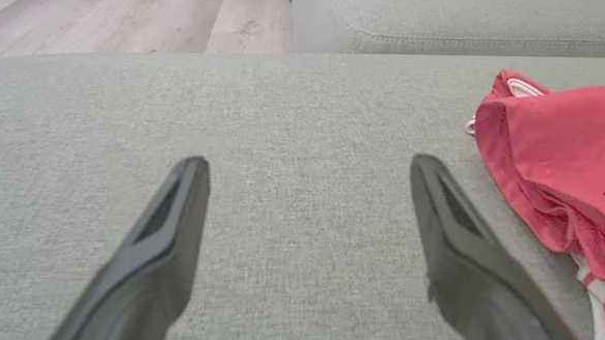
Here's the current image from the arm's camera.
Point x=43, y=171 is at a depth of 273 millimeters.
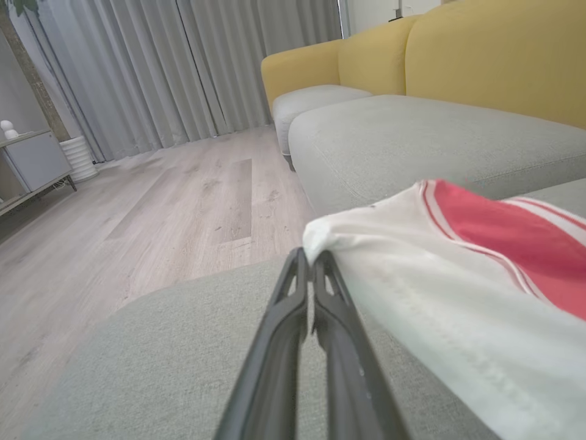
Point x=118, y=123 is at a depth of 3283 millimeters.
